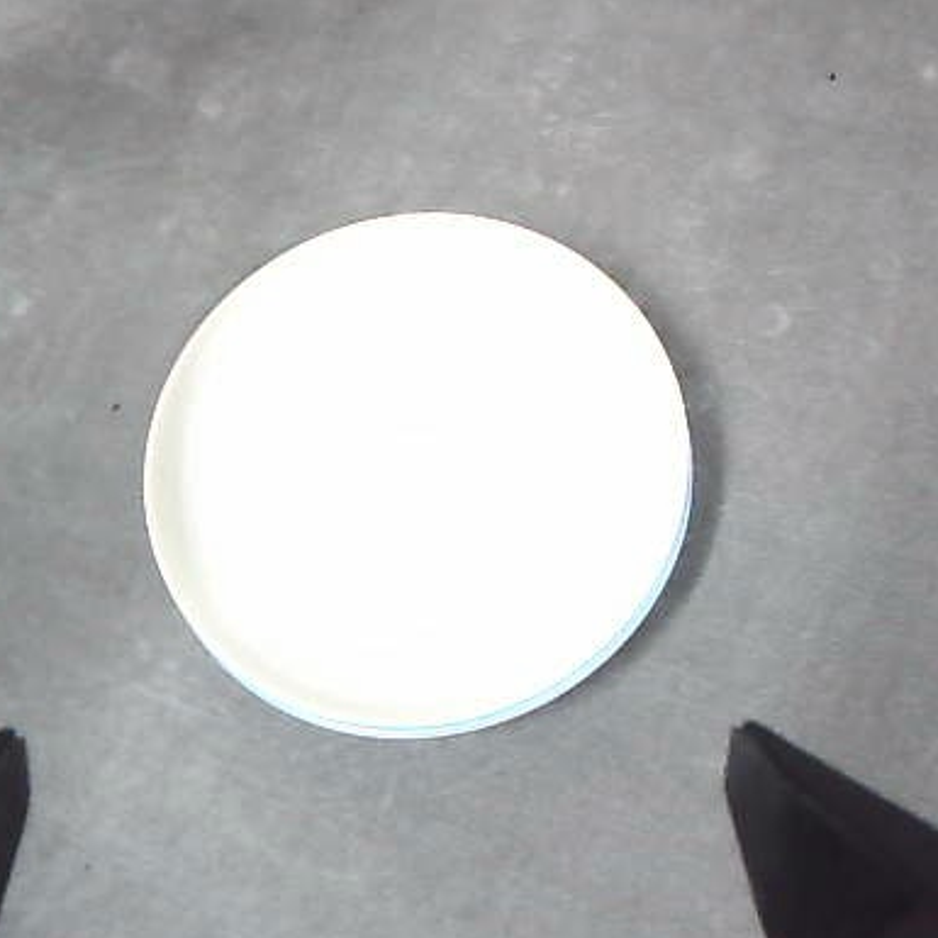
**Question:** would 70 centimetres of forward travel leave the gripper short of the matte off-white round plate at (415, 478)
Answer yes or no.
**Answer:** No.

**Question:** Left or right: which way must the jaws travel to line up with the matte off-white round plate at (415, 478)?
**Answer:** Right.

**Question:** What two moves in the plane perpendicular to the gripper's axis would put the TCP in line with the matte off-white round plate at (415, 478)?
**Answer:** 1.5 centimetres to the right, 7.7 centimetres down.

